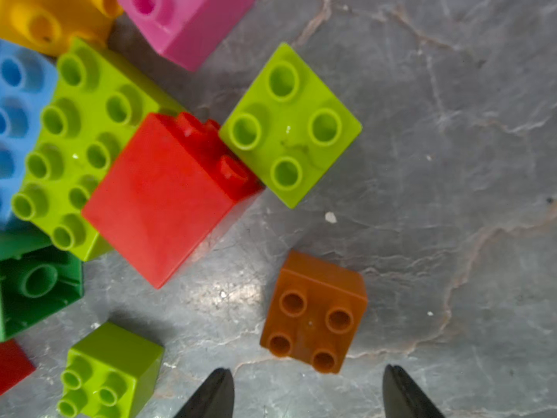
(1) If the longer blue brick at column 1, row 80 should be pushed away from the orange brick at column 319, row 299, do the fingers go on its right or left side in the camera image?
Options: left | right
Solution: right
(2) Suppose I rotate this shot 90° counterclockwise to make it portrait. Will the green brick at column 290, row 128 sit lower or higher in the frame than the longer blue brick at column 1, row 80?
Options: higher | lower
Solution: higher
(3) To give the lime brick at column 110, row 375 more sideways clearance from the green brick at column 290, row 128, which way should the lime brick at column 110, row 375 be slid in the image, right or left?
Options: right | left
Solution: left
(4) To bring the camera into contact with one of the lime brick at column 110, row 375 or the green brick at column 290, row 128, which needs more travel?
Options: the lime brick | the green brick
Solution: the lime brick
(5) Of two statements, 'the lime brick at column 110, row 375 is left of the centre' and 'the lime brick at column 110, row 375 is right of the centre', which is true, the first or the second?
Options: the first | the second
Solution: the first
